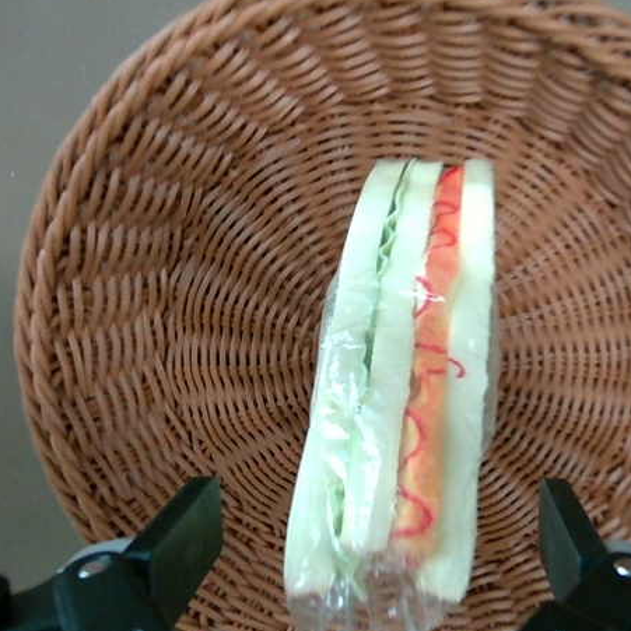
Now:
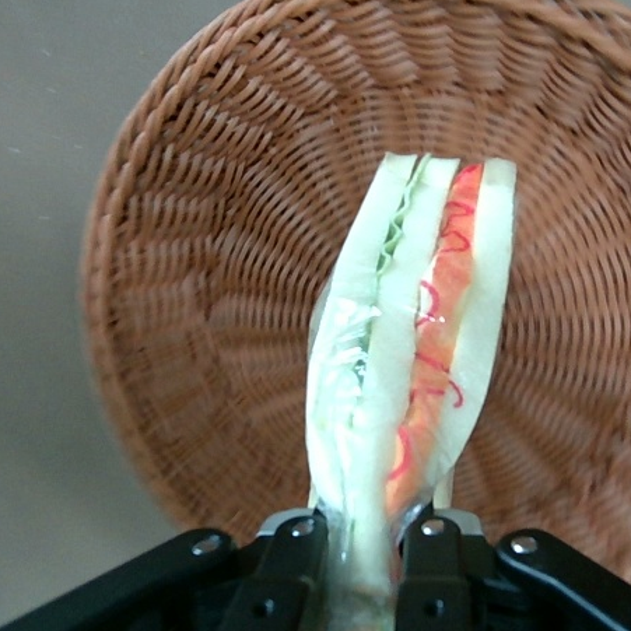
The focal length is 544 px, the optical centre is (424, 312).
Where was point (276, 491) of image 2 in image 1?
[245, 552]
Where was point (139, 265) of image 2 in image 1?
[83, 304]
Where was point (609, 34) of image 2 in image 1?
[598, 39]
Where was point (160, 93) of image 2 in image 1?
[102, 111]
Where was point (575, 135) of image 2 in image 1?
[561, 149]
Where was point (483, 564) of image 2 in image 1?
on the gripper
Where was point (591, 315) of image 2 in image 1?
[584, 340]
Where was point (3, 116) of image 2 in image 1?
out of view
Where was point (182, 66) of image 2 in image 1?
[127, 81]
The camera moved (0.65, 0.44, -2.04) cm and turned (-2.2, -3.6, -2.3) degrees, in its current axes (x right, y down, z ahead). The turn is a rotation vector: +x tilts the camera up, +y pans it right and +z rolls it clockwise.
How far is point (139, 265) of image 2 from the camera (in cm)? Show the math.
Match in image 1: (83, 304)
Lens distortion: small
Corrected for the turn = (83, 304) rotated by (2.2, 3.6, 2.3) degrees = (129, 271)
Parallax in x = 129 − 139 = -10 px
Pixels from centre = 129 − 424 = -295 px
Depth = (focal length × move right − pixels from centre × move ahead) ÷ parallax = (544 × 0.65 − (-295) × (-2.04)) ÷ (-10) = (353.6 − 601.8) ÷ (-10) = -248.2 ÷ (-10) = 24.8 cm
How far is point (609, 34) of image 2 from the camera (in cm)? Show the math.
Match in image 1: (598, 39)
Lens distortion: small
Corrected for the turn = (598, 39) rotated by (2.2, 3.6, 2.3) degrees = (652, 14)
Parallax in x = 652 − 609 = 43 px
Pixels from centre = 652 − 424 = 228 px
Depth = (focal length × move right − pixels from centre × move ahead) ÷ parallax = (544 × 0.65 − 228 × (-2.04)) ÷ 43 = (353.6 − (-465.12)) ÷ 43 = 818.72 ÷ 43 = 19.0 cm
